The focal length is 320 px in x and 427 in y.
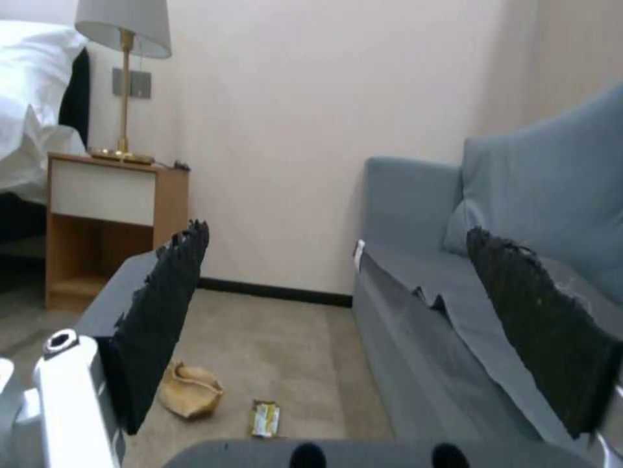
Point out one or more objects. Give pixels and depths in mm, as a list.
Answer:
- dark-and-yellow wrapper (266,418): 801 mm

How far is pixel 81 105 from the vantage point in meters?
1.463

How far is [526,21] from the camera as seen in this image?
151.6 cm

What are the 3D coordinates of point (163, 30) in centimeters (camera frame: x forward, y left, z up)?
(122.4, 57.4, 60.3)

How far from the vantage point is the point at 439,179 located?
1.420m

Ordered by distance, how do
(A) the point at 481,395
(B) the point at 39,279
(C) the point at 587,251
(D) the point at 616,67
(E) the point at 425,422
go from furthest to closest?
(B) the point at 39,279
(D) the point at 616,67
(C) the point at 587,251
(E) the point at 425,422
(A) the point at 481,395

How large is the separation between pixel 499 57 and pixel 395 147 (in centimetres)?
60.1

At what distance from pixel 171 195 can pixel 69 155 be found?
347 mm

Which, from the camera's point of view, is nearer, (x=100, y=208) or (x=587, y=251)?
(x=587, y=251)

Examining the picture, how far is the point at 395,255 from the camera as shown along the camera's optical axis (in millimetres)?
1152

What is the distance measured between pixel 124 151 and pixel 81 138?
396 mm

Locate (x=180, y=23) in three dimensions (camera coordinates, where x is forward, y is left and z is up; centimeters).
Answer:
(149.6, 62.4, 76.3)

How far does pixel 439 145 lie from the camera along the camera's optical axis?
1.570 meters

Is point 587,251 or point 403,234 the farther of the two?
point 403,234

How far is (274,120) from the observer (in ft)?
5.084

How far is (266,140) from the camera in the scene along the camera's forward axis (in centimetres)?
155.6

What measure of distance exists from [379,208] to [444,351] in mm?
945

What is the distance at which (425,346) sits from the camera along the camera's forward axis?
59.4cm
